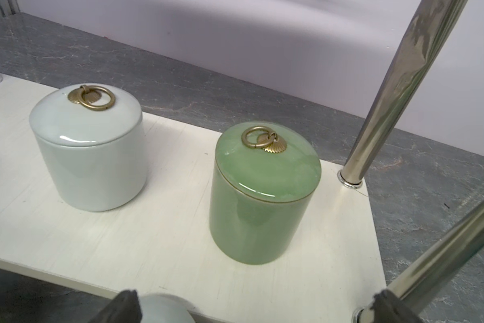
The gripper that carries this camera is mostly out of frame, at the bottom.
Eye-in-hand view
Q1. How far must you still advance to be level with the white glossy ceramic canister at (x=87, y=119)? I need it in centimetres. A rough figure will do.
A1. 12 cm

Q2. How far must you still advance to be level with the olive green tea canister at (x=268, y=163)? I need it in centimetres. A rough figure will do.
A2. 10 cm

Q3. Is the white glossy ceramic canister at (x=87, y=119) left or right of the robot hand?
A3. left

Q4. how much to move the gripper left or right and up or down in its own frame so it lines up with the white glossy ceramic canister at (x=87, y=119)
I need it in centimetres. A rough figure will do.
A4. 12 cm left and 2 cm up

